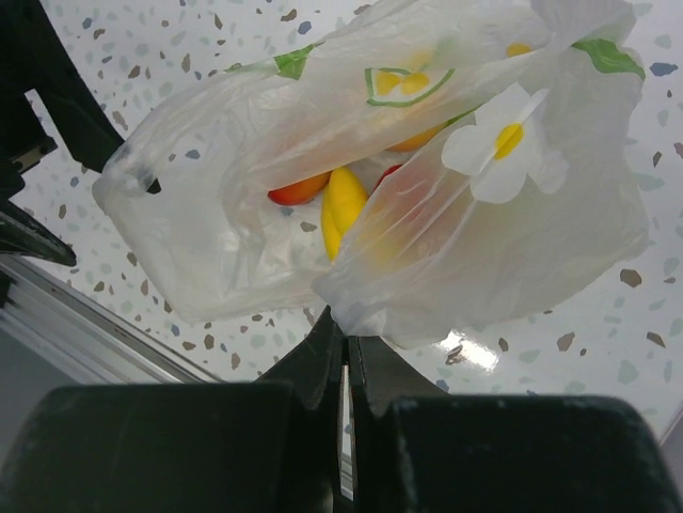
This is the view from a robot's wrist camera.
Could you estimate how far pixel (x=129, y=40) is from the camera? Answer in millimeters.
502 millimeters
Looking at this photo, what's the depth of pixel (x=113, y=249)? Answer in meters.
0.538 meters
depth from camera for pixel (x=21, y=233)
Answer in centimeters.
21.8 centimeters
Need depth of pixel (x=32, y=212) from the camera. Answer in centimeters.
57.3 centimeters
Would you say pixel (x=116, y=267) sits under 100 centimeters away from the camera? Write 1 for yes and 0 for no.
1
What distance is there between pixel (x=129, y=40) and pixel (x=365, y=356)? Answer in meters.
0.566 meters
